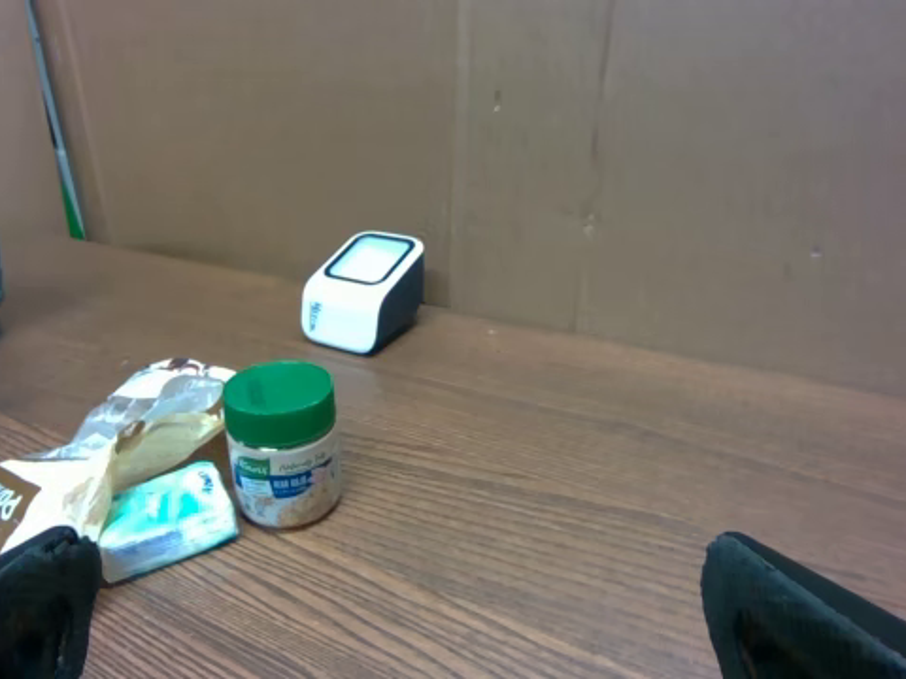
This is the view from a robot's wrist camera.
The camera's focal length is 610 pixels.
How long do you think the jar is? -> 10.1 centimeters.
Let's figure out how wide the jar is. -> 6.5 centimeters.
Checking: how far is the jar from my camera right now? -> 34.1 centimeters.
